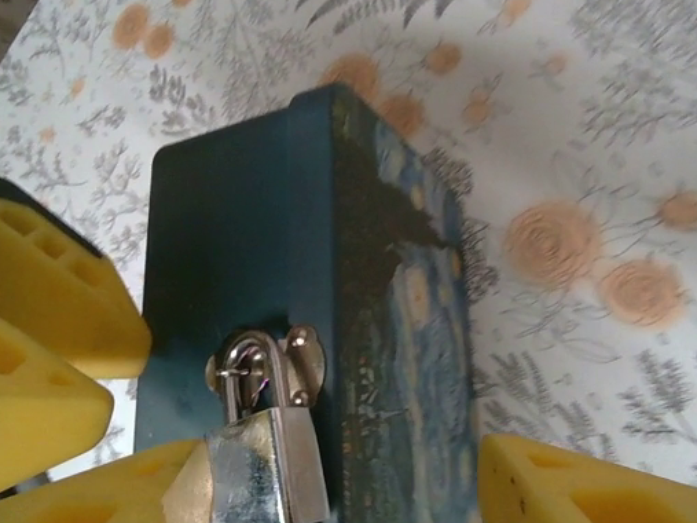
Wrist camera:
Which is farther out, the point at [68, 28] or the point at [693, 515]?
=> The point at [68, 28]
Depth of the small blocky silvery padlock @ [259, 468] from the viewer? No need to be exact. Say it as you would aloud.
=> Five inches
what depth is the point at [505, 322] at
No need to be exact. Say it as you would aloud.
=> Ten inches
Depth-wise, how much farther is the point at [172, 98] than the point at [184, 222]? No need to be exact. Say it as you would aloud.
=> Eight inches
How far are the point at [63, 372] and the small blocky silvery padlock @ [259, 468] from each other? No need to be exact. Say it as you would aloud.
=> Two inches
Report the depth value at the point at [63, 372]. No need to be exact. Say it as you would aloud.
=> Five inches
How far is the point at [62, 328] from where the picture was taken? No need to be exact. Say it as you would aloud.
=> Six inches
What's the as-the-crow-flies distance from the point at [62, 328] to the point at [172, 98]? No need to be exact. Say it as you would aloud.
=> Ten inches
